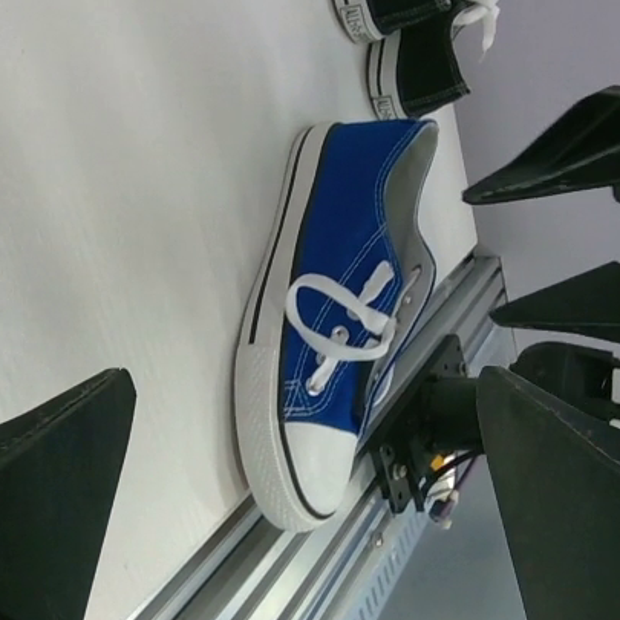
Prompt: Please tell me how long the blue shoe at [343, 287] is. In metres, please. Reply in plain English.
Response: The longest side of the blue shoe at [343, 287] is approximately 0.246 m.

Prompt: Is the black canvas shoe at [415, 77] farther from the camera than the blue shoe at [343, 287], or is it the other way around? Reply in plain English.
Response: Between the black canvas shoe at [415, 77] and the blue shoe at [343, 287], the more distant from the lens is the black canvas shoe.

